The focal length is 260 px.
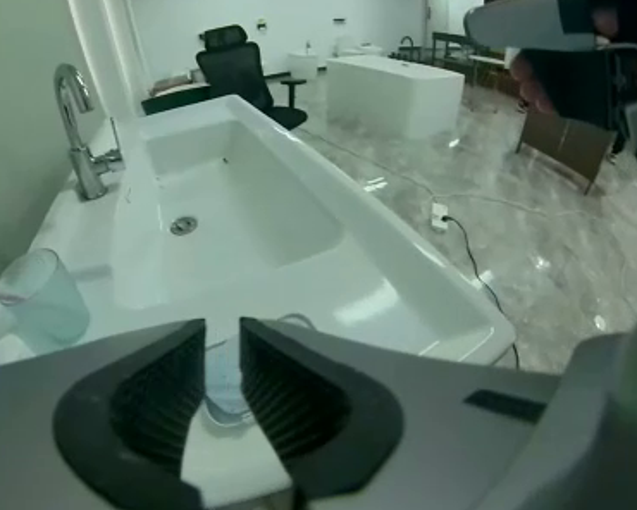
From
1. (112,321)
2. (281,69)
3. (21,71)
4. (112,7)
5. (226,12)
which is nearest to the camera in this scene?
(112,321)

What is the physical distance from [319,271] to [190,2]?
4654 mm

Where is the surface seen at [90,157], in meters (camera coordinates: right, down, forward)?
(-0.398, -0.162, 0.317)

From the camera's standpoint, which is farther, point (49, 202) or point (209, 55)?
point (209, 55)

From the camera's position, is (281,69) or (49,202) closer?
(49,202)

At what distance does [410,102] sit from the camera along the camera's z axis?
2.11 meters

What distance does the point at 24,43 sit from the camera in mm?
272

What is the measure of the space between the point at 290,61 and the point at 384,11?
2.46m

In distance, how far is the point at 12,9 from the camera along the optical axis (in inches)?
6.77

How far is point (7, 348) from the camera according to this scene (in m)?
0.10

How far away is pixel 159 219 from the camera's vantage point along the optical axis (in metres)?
0.53

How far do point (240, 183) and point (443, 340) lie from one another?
0.56m

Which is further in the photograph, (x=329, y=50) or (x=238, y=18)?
(x=329, y=50)

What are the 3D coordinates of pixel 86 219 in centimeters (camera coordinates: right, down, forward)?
(-38.0, -4.2, 31.7)

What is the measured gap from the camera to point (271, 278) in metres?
0.31

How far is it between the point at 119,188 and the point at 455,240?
162.6 centimetres

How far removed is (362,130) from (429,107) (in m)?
0.68

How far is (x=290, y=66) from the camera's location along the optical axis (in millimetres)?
3958

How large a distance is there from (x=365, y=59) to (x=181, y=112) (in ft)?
9.40

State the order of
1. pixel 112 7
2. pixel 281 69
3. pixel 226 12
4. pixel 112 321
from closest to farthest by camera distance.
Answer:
1. pixel 112 321
2. pixel 112 7
3. pixel 226 12
4. pixel 281 69

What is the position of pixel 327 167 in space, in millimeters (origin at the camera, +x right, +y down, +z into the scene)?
(21, -146, 438)

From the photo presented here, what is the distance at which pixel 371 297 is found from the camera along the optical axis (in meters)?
0.30

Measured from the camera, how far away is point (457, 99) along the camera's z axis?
7.818 ft
